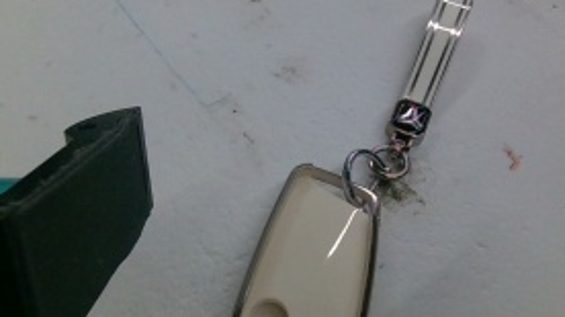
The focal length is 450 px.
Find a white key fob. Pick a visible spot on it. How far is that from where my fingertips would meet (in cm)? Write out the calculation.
Where the fingertips would meet: pixel (355, 127), depth: about 11.2 cm
White key fob: pixel (303, 293), depth: about 13.9 cm
Forward = object depth - fingertip depth = 13.9 - 11.2 = 2.7 cm
Right of the fingertips: about -1.4 cm
Down from the fingertips: about 5.4 cm
Distance = sqrt(forward^2 + right^2 + down^2) = sqrt(2.7^2 + (-1.4)^2 + 5.4^2) = 6.2 cm
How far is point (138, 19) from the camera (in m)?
0.23
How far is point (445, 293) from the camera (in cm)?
15.4
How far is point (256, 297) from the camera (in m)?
0.14
